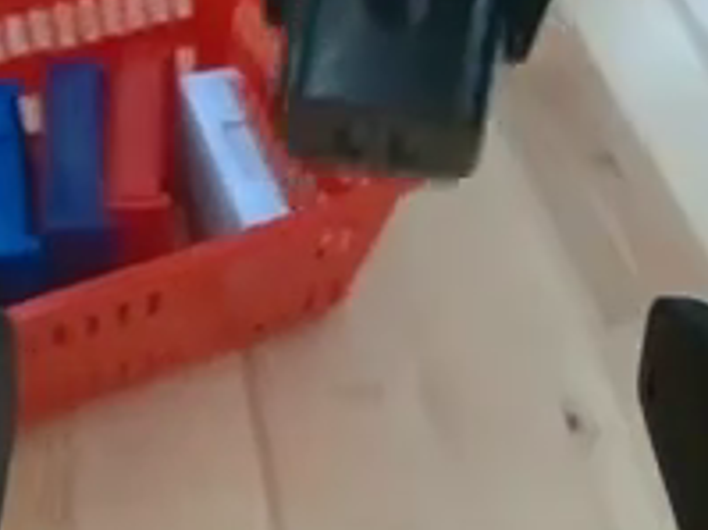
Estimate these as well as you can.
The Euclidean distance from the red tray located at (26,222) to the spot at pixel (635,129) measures seven inches.
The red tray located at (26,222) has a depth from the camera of eleven inches.
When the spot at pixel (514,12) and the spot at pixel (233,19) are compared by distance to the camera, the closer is the spot at pixel (514,12).
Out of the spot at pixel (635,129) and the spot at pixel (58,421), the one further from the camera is the spot at pixel (635,129).
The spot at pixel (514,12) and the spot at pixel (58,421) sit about six inches from each other.
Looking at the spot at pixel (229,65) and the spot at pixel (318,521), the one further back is the spot at pixel (229,65).
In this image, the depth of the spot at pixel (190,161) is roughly twelve inches.
